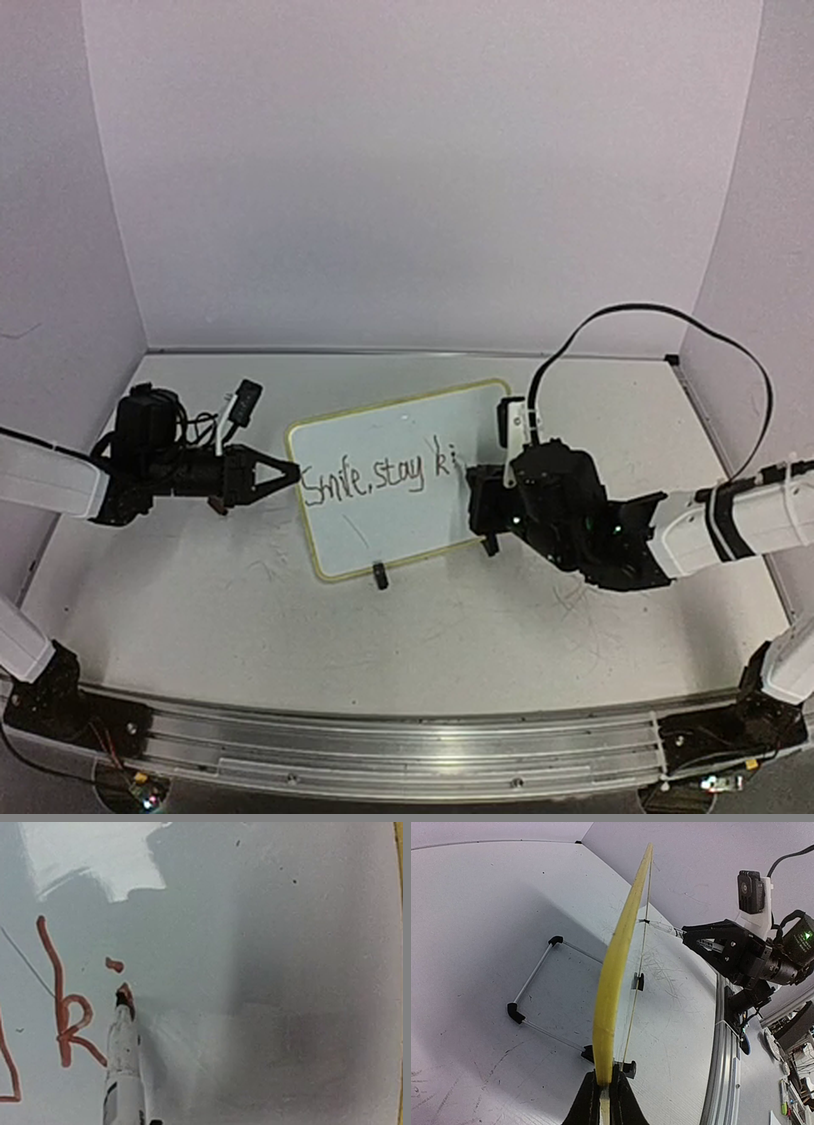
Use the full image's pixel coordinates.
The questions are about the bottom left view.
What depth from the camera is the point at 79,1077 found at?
0.501 ft

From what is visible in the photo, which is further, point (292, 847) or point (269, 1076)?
point (269, 1076)

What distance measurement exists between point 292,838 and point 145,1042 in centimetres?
7.6

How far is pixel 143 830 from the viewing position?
0.397 feet

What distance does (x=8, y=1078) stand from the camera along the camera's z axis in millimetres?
154

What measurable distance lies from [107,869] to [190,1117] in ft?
0.29

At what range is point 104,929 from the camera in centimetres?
13.2

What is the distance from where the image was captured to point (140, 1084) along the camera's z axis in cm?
11.2

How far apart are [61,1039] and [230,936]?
0.214 feet

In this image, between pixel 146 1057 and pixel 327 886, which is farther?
pixel 146 1057

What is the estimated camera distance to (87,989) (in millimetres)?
140

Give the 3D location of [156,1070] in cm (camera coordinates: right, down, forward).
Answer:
(-1.4, 3.2, 15.0)

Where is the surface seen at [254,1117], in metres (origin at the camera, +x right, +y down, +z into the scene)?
(0.020, 0.050, 0.156)

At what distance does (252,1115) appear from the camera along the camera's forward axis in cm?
15.6

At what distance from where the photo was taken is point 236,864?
0.12 m

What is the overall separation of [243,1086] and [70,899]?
0.08 metres
